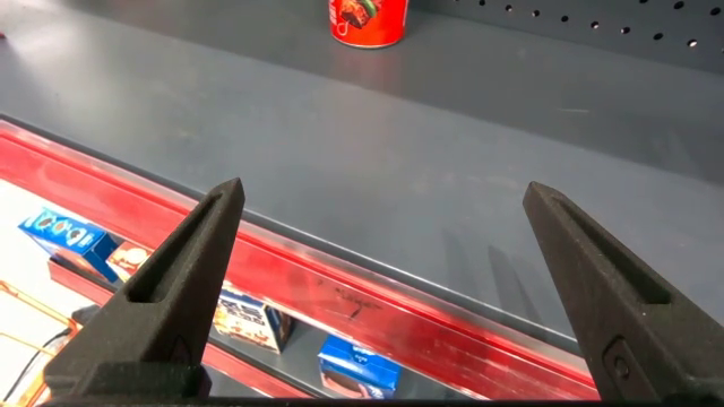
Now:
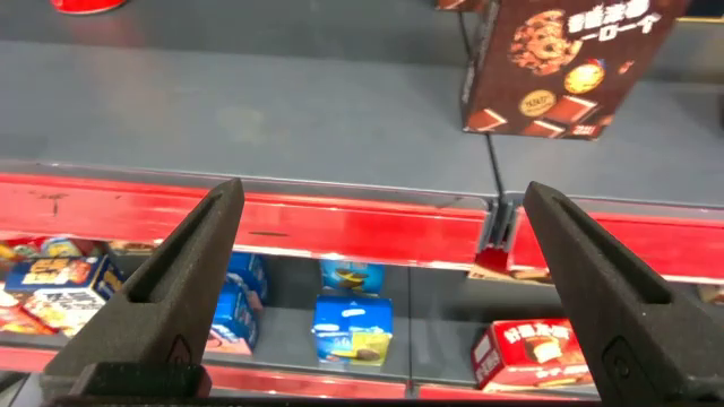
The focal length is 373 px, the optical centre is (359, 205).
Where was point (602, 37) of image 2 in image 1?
out of view
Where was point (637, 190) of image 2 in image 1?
out of view
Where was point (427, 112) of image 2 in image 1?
out of view
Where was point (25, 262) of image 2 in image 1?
hidden
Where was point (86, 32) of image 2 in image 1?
[361, 69]
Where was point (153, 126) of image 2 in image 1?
[462, 224]
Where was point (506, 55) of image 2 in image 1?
out of view
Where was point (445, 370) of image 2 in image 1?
out of view
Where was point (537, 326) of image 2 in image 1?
out of view
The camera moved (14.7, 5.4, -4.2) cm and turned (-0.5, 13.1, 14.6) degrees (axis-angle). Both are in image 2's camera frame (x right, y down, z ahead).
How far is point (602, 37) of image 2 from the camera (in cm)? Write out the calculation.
Match in image 1: out of view, so can't triangulate
Depth by eye ≈ 19.0 cm
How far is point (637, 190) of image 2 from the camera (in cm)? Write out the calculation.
Match in image 1: out of view, so can't triangulate
Depth by eye ≈ 21.5 cm
